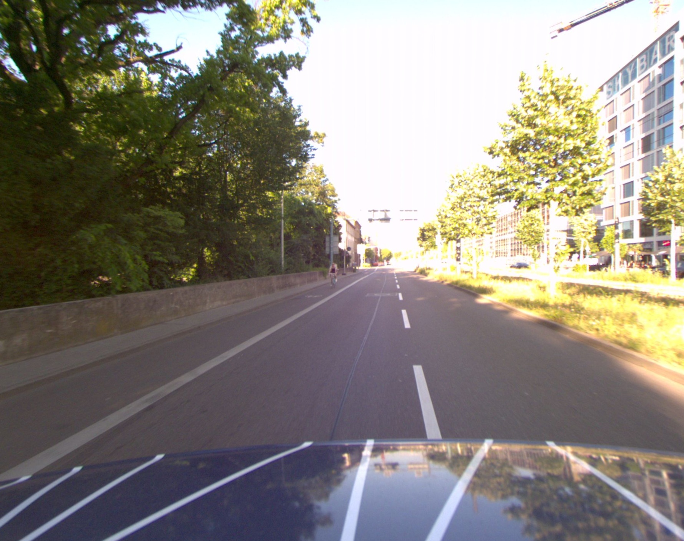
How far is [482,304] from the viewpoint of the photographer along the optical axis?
12140mm

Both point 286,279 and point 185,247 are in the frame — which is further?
point 286,279

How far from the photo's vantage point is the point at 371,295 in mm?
16976

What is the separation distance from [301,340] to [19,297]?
5.16m

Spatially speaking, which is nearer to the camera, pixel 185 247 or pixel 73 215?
pixel 73 215

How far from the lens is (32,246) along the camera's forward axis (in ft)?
23.5

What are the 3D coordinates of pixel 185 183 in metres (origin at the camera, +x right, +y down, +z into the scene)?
(-6.21, -3.50, 14.67)

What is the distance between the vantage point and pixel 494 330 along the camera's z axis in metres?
7.66

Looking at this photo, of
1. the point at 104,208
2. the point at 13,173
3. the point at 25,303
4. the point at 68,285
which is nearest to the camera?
the point at 13,173

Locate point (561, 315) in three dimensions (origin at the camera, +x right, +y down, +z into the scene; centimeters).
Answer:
(510, 103, 770)

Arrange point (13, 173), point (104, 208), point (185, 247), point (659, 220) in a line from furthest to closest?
point (659, 220) > point (185, 247) > point (104, 208) > point (13, 173)

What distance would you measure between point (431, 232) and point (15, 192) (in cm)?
3786

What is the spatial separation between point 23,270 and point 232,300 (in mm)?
6266

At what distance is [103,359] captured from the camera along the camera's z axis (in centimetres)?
651

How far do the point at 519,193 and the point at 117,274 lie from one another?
35.4 feet

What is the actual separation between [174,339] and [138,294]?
178 cm

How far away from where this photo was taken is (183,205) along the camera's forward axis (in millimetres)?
15596

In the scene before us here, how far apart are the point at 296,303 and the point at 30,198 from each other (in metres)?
9.45

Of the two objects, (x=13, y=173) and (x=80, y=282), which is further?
(x=80, y=282)

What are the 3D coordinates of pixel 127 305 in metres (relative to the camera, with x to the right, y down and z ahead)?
(-4.53, 0.74, 7.97)

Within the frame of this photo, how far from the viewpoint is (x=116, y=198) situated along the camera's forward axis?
9.10m

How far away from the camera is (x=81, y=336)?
689 cm

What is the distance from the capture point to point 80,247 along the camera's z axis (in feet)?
25.3
